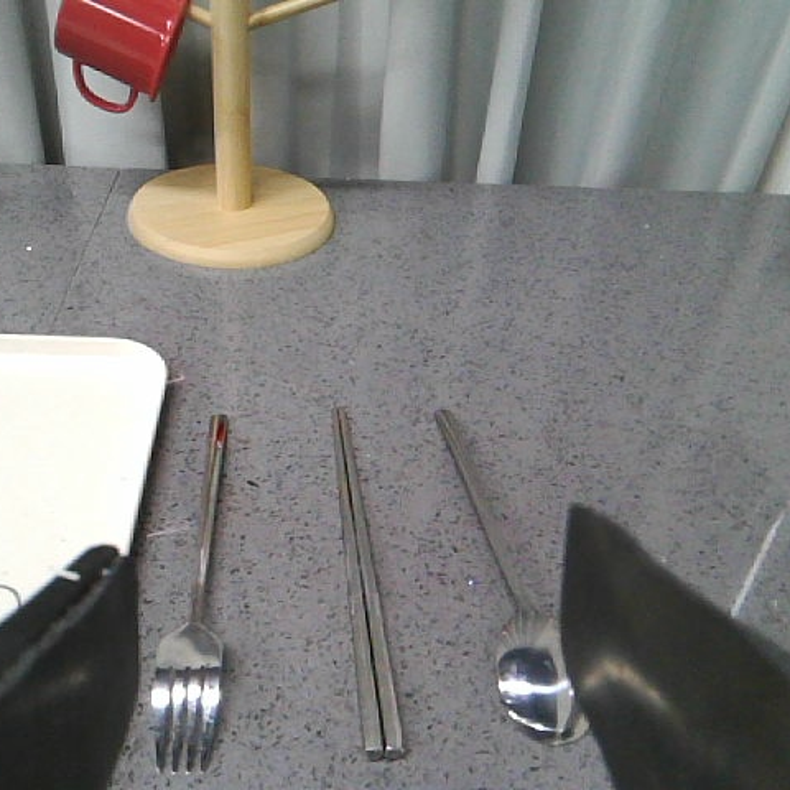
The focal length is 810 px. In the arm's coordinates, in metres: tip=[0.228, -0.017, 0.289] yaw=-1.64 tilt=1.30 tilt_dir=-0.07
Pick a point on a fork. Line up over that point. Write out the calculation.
Fork: pixel (185, 692)
Spot straight below the gripper: below the image
Error right in the image ~ -0.059 m
Error up in the image ~ 0.094 m
Image right, in the arm's axes = (cos(yaw), sin(yaw)) = (cos(-1.64), sin(-1.64)) = (-0.069, -0.998)
Image up, in the arm's axes = (-sin(yaw), cos(yaw)) = (0.998, -0.069)
Move = error right * image right + error up * image up = -0.059 * (-0.069, -0.998) + 0.094 * (0.998, -0.069) = (0.098, 0.052) m
Goal = tip + move = (0.228, -0.017) + (0.098, 0.052) = (0.326, 0.035) m
Length of the move = sqrt(0.098**2 + 0.052**2) = 0.111 m
Lined up already (within 0.02 m)? 0.111 >= 0.02, so no
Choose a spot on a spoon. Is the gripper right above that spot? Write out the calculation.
Spoon: pixel (535, 690)
Spot straight below the gripper: below the image
Error right in the image ~ 0.070 m
Error up in the image ~ 0.102 m
Image right, in the arm's axes = (cos(yaw), sin(yaw)) = (cos(-1.64), sin(-1.64)) = (-0.069, -0.998)
Image up, in the arm's axes = (-sin(yaw), cos(yaw)) = (0.998, -0.069)
Move = error right * image right + error up * image up = 0.070 * (-0.069, -0.998) + 0.102 * (0.998, -0.069) = (0.097, -0.077) m
Goal = tip + move = (0.228, -0.017) + (0.097, -0.077) = (0.325, -0.094) m
Length of the move = sqrt(0.097**2 + (-0.077)**2) = 0.124 m
Lined up (within 0.02 m)? 0.124 >= 0.02, so no
